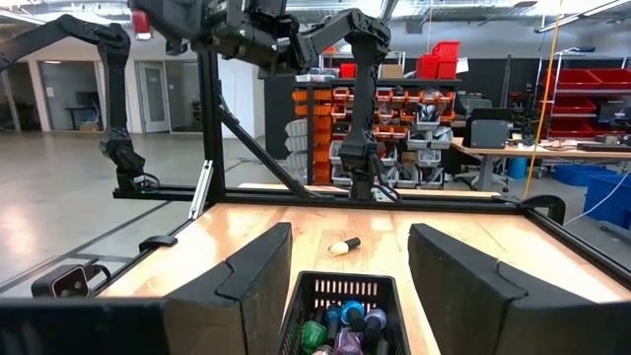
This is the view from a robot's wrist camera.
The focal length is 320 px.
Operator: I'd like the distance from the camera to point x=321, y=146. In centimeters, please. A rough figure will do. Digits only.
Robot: 272
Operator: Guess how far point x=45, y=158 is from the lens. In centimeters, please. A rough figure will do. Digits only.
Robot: 515
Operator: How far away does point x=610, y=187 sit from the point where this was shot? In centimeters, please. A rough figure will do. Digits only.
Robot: 276
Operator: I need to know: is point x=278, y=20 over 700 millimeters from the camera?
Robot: Nope
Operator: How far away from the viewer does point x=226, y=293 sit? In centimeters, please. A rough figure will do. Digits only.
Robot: 6
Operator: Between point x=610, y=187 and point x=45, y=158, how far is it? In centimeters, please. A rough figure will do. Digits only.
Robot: 739
